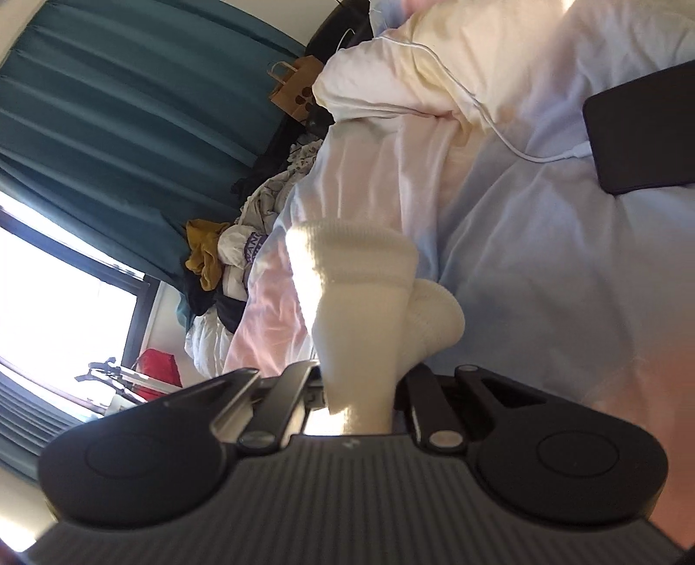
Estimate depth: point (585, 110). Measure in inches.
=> 7.0 in
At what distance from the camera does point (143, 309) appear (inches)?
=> 58.5 in
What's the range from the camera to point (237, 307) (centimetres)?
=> 106.3 cm
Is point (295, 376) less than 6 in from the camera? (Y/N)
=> Y
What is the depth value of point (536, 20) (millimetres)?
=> 167 mm
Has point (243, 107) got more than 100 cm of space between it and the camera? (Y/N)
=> Y
